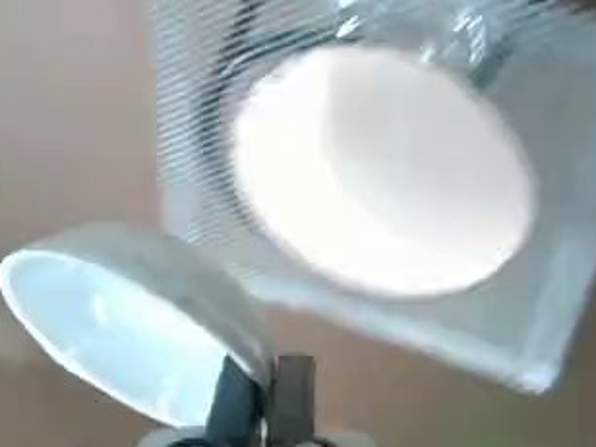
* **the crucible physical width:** 8.2 cm
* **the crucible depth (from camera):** 20.0 cm
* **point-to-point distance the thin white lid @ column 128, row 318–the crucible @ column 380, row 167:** 7.5 cm
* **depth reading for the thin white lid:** 16.7 cm
